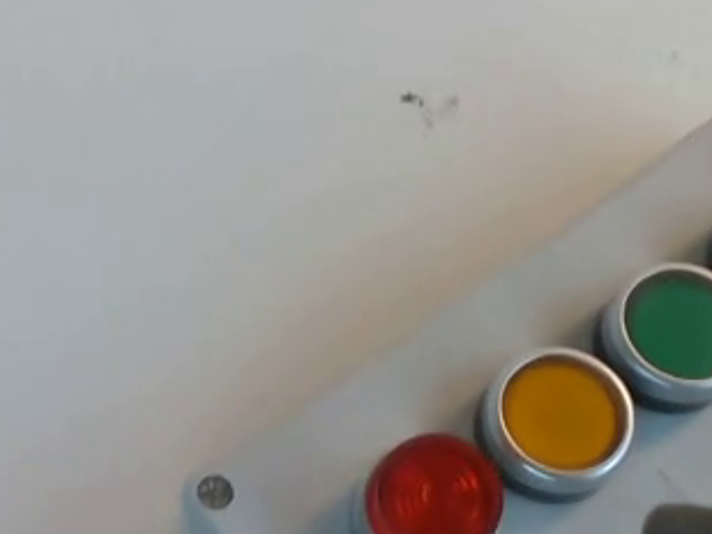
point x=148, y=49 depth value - 41 centimeters
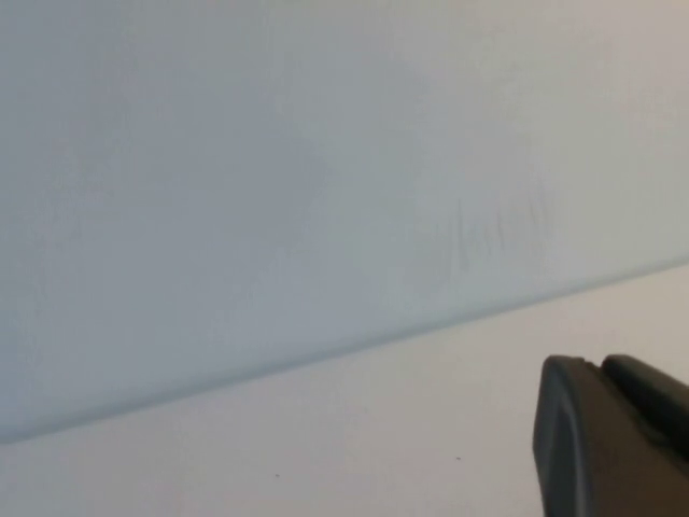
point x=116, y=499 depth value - 56 centimeters
